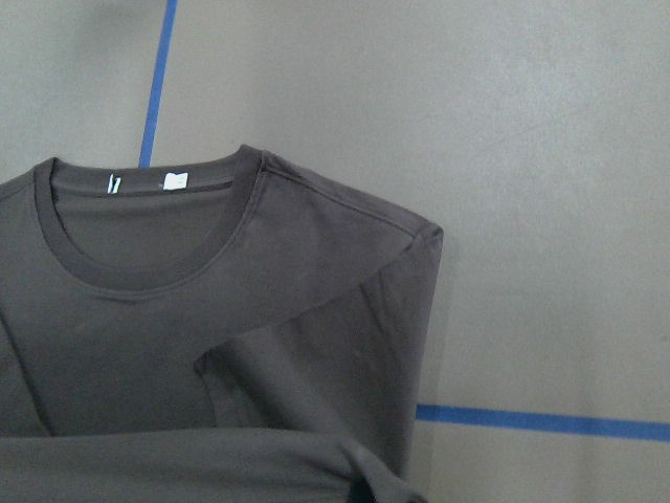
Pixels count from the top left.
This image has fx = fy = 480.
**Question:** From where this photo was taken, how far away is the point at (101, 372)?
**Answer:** The depth is 13.8 in.

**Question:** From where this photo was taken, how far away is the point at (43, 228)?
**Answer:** The depth is 15.4 in.

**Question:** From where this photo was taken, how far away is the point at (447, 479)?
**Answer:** The depth is 11.4 in.

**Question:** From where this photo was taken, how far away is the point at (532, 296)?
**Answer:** The depth is 12.1 in.

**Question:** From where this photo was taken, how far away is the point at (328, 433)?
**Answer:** The depth is 12.1 in.

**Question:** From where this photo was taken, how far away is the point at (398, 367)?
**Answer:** The depth is 12.0 in.

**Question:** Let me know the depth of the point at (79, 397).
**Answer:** I'd say 13.8 in.

